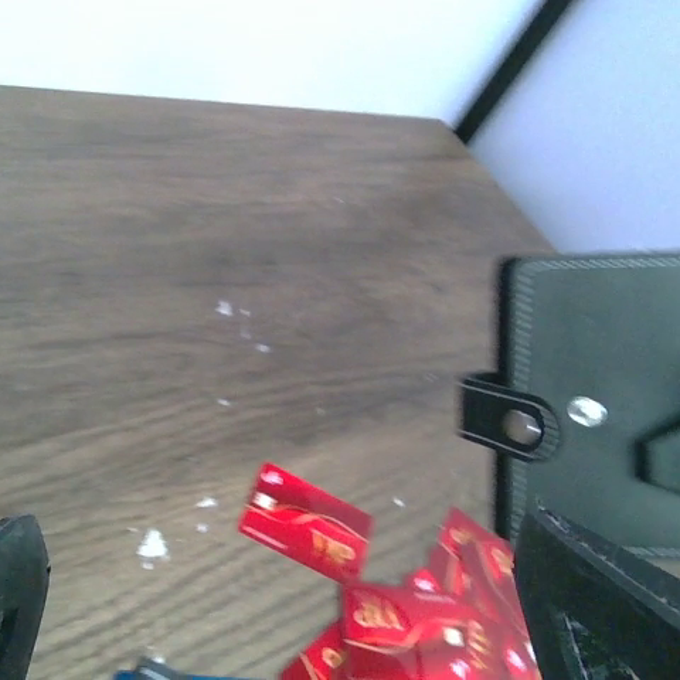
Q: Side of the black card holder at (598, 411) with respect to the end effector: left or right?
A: Right.
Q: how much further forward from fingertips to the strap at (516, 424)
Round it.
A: 9 cm.
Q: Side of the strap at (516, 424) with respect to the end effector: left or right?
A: Right.
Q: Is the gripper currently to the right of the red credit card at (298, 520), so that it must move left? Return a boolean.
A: False
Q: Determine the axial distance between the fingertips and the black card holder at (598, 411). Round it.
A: 8 cm.
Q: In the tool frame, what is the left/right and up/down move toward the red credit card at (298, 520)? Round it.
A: Right by 1 cm, then down by 18 cm.
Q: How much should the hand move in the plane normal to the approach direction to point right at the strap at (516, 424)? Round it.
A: Right by 8 cm, then down by 3 cm.
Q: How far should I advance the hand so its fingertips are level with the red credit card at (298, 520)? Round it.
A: 21 cm.
